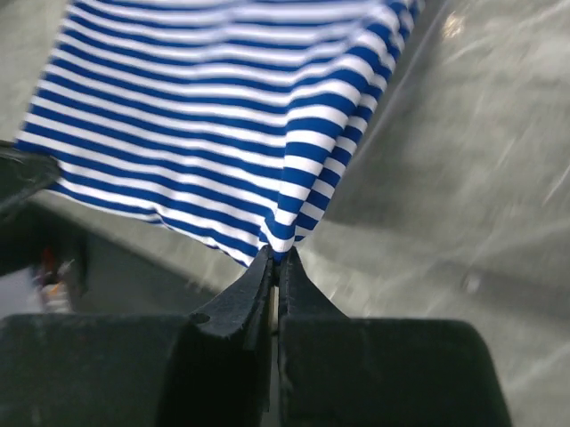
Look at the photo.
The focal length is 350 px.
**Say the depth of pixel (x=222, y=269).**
259 mm

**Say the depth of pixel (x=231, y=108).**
176 mm

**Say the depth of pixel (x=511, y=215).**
150 mm

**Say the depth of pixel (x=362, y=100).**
140 mm

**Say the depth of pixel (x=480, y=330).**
170 mm

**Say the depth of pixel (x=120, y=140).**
188 mm

